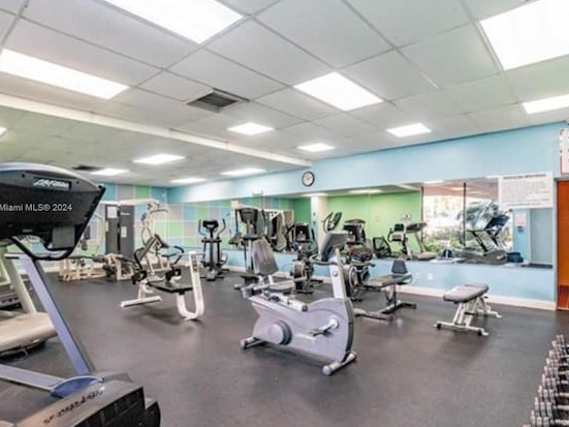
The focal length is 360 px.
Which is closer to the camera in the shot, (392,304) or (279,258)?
(392,304)

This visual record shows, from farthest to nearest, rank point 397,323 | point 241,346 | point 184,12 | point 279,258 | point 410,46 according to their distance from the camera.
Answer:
point 279,258, point 397,323, point 241,346, point 410,46, point 184,12

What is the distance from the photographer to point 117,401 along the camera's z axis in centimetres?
122

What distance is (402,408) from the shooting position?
243cm

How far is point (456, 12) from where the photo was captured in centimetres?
246

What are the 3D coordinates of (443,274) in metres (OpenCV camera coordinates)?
(2.64, 1.01, 6.11)

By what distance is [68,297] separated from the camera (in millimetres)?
6070

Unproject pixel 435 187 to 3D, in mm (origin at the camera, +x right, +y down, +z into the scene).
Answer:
(2725, -472, 6615)

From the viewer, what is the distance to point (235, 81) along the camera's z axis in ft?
11.5

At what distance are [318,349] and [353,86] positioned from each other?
2.62 meters

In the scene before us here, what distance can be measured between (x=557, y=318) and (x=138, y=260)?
5773 millimetres

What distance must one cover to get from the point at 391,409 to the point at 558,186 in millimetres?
4996

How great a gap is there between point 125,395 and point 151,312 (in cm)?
420

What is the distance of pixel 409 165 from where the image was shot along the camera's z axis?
6460 mm

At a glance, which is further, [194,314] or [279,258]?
[279,258]

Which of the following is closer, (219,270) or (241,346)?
(241,346)

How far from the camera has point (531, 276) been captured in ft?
17.5

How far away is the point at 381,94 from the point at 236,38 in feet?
6.29

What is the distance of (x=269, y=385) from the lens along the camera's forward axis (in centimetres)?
277

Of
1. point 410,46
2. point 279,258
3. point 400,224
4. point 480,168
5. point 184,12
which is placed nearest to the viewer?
point 184,12

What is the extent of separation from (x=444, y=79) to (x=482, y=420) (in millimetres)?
2927

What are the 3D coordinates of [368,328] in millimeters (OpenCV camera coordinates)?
(982, 1351, 4301)

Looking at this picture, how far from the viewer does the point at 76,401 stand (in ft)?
3.94
